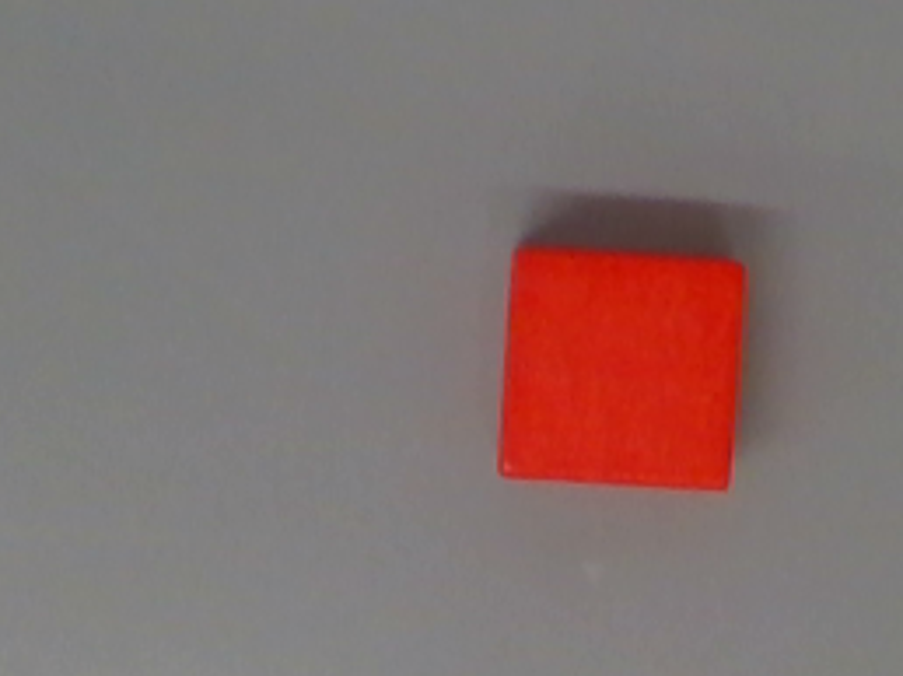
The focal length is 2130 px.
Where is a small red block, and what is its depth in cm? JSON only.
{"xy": [617, 338], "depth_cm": 40.3}
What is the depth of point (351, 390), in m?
0.422
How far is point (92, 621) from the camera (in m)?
0.422
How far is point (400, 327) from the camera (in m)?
0.422
